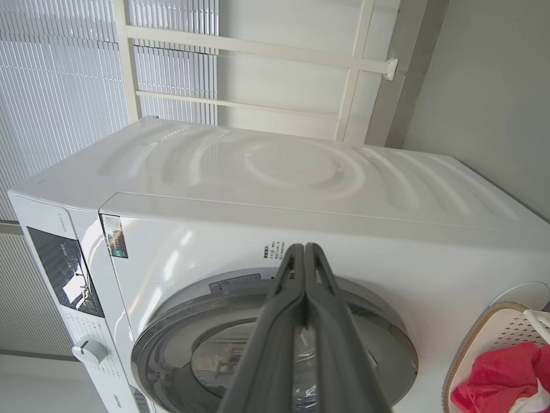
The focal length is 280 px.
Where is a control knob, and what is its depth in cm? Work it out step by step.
Position in the image: (89, 350)
Edges: (78, 340), (101, 361)
Size in the image = sqrt((101 - 78)^2 + (361 - 340)^2) = 31 px
True size: about 5.6 cm
Distance = focal length * true size / size in the image = 280 * 5.6 / 31 = 50.6 cm
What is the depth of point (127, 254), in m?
0.384
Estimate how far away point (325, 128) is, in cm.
119.7
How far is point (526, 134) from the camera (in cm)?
54.6
